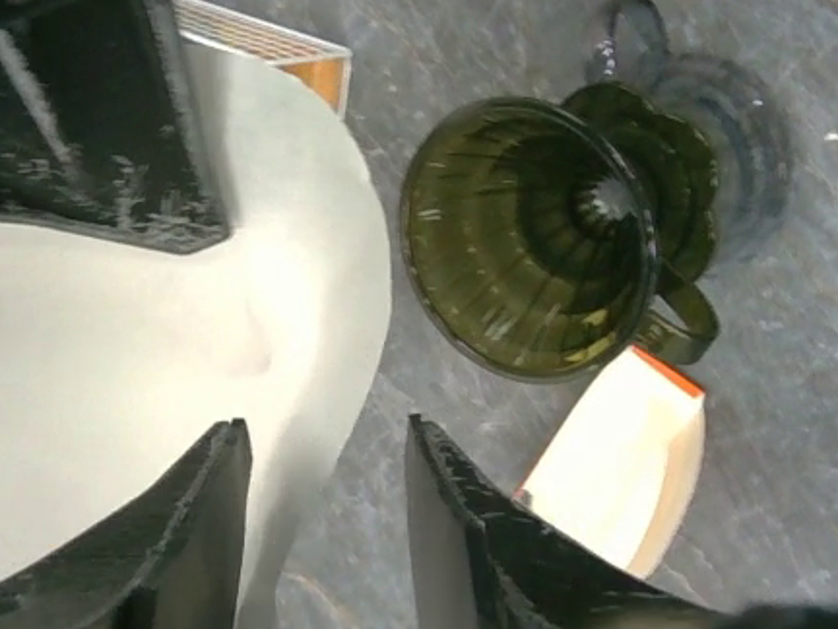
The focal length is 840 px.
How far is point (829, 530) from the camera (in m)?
0.426
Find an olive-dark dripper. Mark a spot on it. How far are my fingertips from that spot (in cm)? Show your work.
Where the fingertips would meet: pixel (325, 433), depth ≈ 14.9 cm
Olive-dark dripper: pixel (580, 200), depth ≈ 35.9 cm
Ahead = object depth − fingertip depth = 35.9 − 14.9 = 21.0 cm
Right of the fingertips ≈ 10.7 cm
Down from the fingertips ≈ -7.3 cm
Distance = √(ahead² + right² + down²) = √(21.0² + 10.7² + (-7.3)²) = 24.7 cm
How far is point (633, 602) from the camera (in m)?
0.072
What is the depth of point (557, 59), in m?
0.449
